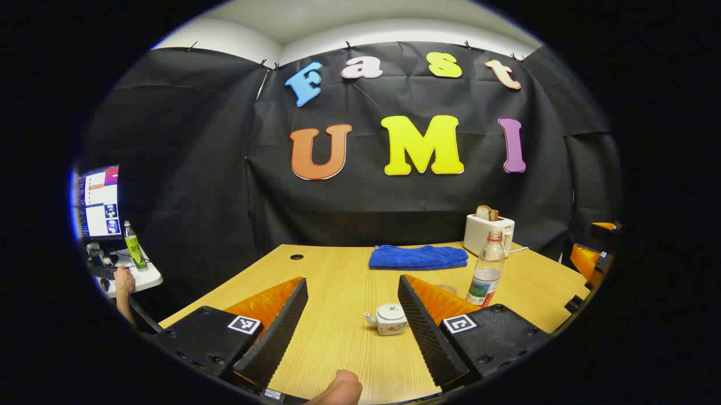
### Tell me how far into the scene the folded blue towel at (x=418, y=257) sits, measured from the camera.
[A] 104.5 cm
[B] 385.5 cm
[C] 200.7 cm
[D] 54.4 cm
[D]

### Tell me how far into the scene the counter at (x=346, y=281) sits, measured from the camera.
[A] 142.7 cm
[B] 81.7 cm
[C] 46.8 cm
[C]

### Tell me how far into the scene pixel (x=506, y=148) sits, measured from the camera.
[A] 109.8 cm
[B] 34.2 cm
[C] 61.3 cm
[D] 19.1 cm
[C]

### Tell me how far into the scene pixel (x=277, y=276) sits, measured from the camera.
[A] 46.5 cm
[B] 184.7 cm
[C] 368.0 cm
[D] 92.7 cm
[A]

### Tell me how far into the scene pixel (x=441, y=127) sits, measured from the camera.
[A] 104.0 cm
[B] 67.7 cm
[B]

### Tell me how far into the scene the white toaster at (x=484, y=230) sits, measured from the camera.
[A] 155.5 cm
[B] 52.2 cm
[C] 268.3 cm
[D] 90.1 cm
[B]

